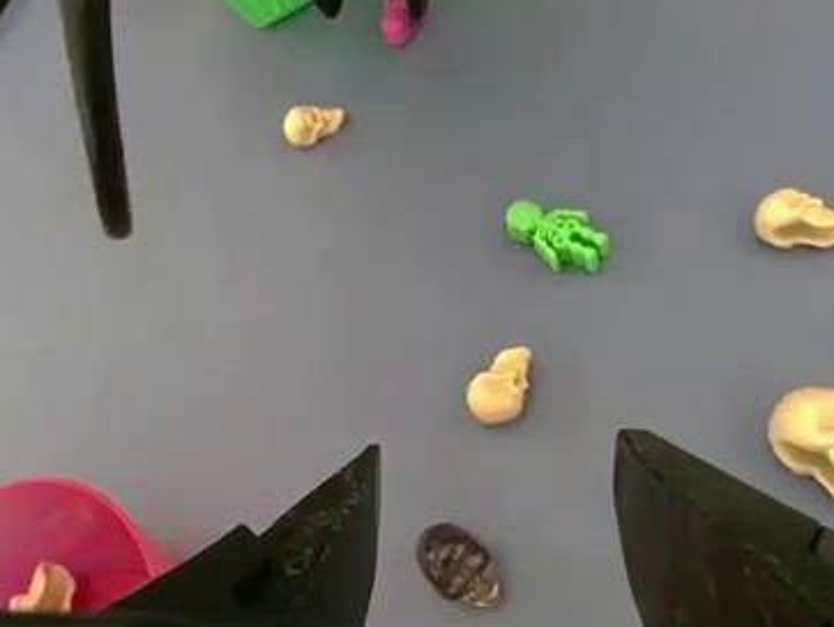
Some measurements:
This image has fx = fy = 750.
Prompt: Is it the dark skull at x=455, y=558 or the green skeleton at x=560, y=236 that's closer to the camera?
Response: The closer one is the dark skull.

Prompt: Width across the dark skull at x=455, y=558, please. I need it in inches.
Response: About 0.6 inches, judging by the image.

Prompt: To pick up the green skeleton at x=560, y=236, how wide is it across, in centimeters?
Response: Looks like 1.8 centimeters.

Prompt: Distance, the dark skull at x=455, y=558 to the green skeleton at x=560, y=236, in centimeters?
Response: About 10.3 centimeters.

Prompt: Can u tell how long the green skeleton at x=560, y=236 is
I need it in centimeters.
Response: I'd guess 3.3 centimeters.

